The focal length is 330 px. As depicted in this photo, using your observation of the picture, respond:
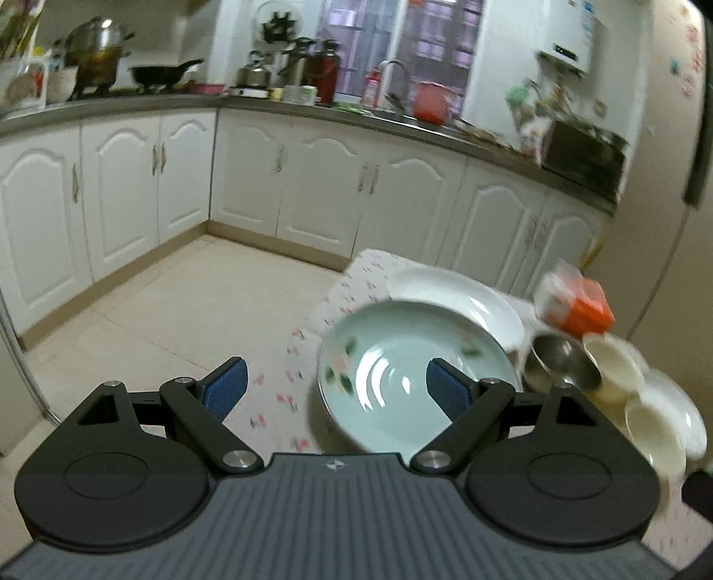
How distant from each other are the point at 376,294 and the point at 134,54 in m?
1.65

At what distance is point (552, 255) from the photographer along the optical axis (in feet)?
4.55

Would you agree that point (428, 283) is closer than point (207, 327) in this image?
Yes

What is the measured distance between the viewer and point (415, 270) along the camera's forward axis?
53.4cm

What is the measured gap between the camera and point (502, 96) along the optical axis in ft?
4.97

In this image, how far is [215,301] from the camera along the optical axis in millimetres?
1237

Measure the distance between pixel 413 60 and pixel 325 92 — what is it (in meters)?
0.59

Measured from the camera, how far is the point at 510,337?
415 millimetres

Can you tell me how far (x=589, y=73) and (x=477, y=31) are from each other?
720mm

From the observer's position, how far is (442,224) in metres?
1.49

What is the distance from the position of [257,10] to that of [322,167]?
3.896 feet

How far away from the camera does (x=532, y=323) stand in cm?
47.5

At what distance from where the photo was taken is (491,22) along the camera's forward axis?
1.35m

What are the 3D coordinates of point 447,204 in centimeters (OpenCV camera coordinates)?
(46.9, -35.7, 144.0)

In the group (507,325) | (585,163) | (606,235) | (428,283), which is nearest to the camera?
(507,325)

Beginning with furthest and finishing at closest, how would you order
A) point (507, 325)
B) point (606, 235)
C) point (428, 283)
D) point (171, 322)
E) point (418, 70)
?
point (418, 70)
point (171, 322)
point (606, 235)
point (428, 283)
point (507, 325)

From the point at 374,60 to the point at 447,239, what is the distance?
3.951 feet

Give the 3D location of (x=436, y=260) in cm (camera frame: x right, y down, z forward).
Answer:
(44.3, -11.2, 156.6)

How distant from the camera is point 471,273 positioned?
154.5 cm

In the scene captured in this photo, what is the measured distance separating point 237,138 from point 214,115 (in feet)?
0.67

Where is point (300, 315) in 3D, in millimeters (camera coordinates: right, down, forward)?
(-168, 120, 1283)

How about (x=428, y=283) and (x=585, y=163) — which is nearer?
(x=428, y=283)

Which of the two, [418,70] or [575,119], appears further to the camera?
[418,70]
